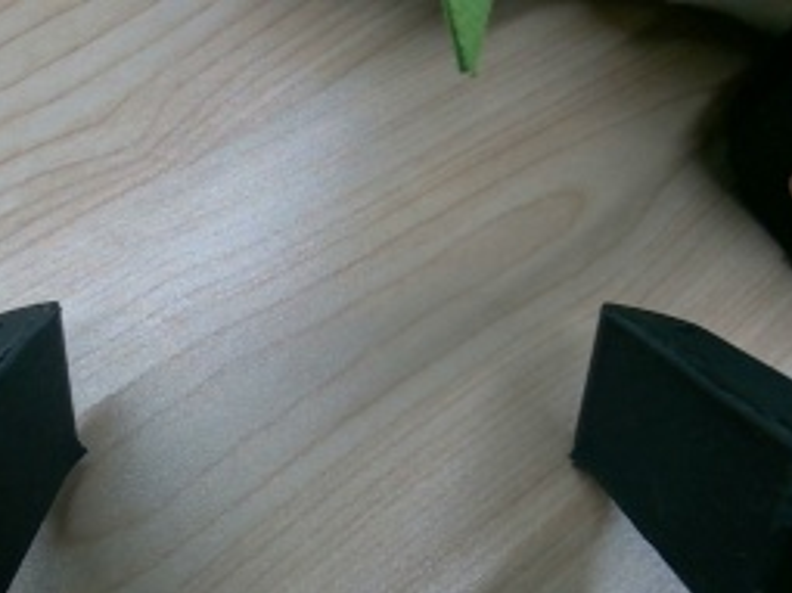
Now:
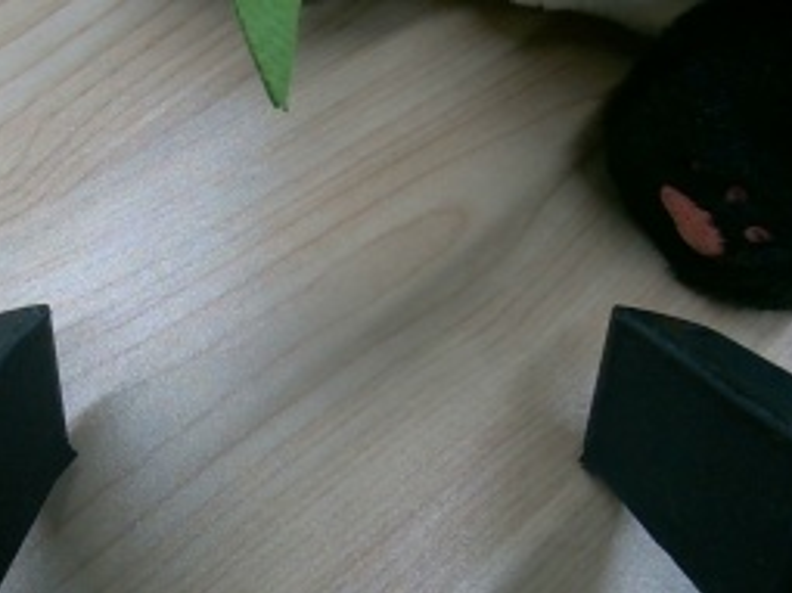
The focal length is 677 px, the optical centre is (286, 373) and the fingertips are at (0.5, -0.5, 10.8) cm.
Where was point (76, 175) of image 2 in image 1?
[204, 144]
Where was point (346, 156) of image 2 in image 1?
[464, 138]
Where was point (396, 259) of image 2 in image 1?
[517, 236]
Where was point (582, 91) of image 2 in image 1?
[693, 84]
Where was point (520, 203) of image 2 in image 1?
[636, 189]
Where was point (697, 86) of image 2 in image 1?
out of view
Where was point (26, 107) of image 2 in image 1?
[153, 78]
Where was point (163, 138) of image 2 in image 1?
[287, 112]
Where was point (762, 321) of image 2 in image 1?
out of view
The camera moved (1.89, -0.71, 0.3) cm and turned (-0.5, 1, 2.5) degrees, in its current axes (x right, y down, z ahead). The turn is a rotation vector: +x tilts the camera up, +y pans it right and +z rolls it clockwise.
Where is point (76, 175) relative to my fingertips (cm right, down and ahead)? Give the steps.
In image 1: (204, 144)
Lens distortion: small
With the camera's turn undone = (204, 144) rotated by (0.5, -1, -2.5) degrees = (182, 141)
Parallax in x = 182 - 76 = 106 px
Pixels from centre = 182 - 286 = -104 px
Depth = (focal length * move right - pixels from centre * move ahead) / parallax = (677 * 1.89 - (-104) * 0.3) / 106 = (1279.53 - (-31.2)) / 106 = 1310.73 / 106 = 12.4 cm
Right of the camera = (x - centre x) * depth / focal length = (76 - 286) * 12.4 / 677 = -3.8 cm
Down from the camera = (y - centre y) * depth / focal length = (175 - 373) * 12.4 / 677 = -3.6 cm
Offset = (right, down, depth) - fingertips = (-3.8, -3.6, 12.4) - (0.5, -0.5, 10.8) = (-4.3, -3.1, 1.6) cm
Between the fingers? no
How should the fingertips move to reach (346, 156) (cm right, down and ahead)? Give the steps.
In image 1: (464, 138)
Lens distortion: small
With the camera's turn undone = (464, 138) rotated by (0.5, -1, -2.5) degrees = (441, 125)
Parallax in x = 441 - 346 = 95 px
Pixels from centre = 441 - 286 = 155 px
Depth = (focal length * move right - pixels from centre * move ahead) / parallax = (677 * 1.89 - 155 * 0.3) / 95 = (1279.53 - 46.5) / 95 = 1233.03 / 95 = 13.0 cm
Right of the camera = (x - centre x) * depth / focal length = (346 - 286) * 13.0 / 677 = 1.2 cm
Down from the camera = (y - centre y) * depth / focal length = (156 - 373) * 13.0 / 677 = -4.2 cm
Offset = (right, down, depth) - fingertips = (1.2, -4.2, 13.0) - (0.5, -0.5, 10.8) = (0.7, -3.7, 2.2) cm
Between the fingers? no
